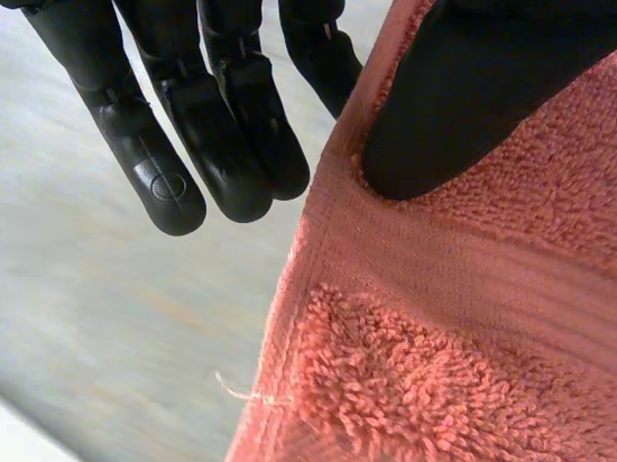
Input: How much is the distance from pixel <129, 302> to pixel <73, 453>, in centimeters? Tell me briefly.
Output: Roughly 20.0 cm in a straight line.
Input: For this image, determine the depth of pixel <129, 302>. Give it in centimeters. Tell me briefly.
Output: Maybe 53.8 cm.
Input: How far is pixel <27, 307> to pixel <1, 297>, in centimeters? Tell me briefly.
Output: About 3.8 cm.
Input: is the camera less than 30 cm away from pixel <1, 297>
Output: nope
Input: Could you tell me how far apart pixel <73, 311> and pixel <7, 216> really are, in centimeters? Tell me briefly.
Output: Roughly 15.5 cm.
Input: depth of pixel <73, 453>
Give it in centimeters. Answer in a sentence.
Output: That's 53.3 cm.
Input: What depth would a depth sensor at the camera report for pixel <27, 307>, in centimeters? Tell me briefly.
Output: About 55.6 cm from the camera.
